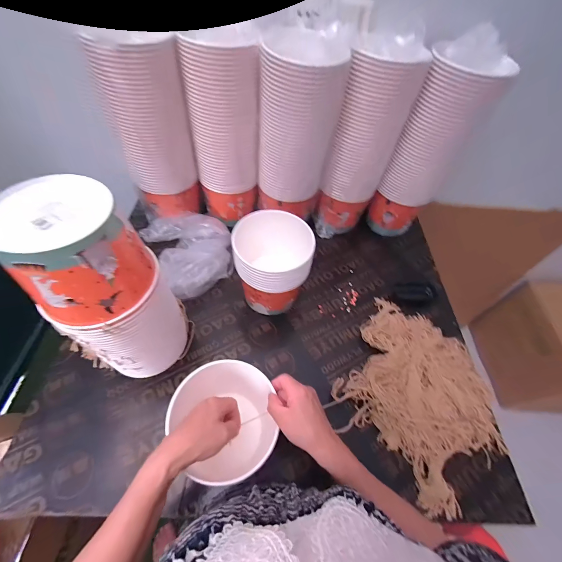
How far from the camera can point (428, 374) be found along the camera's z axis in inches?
21.57

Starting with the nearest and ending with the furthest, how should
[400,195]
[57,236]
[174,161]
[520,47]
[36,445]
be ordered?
[57,236] → [520,47] → [36,445] → [174,161] → [400,195]

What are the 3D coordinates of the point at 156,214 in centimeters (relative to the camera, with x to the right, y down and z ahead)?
(-35.8, -19.0, 77.9)

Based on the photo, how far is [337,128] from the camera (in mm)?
602

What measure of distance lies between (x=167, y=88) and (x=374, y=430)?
2.537ft

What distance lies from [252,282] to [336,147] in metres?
0.37

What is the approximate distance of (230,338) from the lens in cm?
61.7

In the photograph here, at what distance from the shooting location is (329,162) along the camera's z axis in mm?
672

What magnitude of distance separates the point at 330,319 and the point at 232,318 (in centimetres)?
23.7

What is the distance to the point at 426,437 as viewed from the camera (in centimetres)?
49.8

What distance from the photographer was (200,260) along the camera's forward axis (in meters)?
0.65

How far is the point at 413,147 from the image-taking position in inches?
23.99

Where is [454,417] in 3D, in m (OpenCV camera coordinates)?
(0.322, 0.253, 0.502)

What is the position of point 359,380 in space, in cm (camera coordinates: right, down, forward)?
(15.8, 20.1, 54.7)

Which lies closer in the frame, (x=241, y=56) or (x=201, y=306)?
(x=241, y=56)

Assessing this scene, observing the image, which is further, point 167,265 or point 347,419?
point 167,265

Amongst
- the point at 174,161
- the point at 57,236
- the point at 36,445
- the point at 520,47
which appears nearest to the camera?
the point at 57,236

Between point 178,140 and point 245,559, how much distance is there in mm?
700

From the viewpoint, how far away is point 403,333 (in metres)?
0.60

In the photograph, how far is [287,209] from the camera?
742mm

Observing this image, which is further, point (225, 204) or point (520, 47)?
point (225, 204)

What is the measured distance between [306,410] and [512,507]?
1.410ft

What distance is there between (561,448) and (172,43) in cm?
214.2
